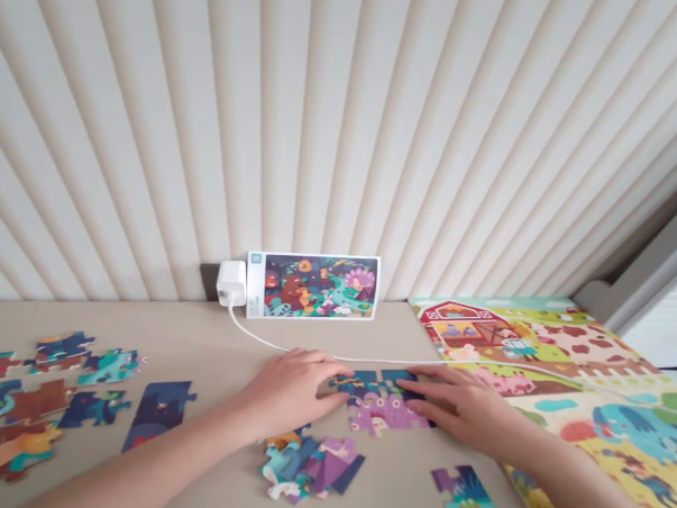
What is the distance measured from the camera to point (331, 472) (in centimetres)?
27.4

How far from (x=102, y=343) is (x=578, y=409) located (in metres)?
0.555

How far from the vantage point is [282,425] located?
0.271 m

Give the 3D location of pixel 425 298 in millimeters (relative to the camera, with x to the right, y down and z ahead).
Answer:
(140, 98, 553)

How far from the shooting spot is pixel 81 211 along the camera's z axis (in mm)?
380

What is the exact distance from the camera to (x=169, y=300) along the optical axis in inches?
19.11

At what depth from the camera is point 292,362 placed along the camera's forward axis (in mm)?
325

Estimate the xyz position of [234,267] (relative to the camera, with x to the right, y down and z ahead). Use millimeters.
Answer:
(-129, 25, 431)

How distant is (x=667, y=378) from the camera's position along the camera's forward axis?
0.448m

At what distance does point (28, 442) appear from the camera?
27.0 centimetres

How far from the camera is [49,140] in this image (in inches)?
13.04

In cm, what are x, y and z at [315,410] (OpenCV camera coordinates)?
(-2.2, 19.4, 30.3)

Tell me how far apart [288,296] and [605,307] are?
506 mm

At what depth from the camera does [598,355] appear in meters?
0.468

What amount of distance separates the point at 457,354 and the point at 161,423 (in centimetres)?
35.2

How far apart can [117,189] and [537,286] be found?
2.042 ft

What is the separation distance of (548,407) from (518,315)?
20.0 cm
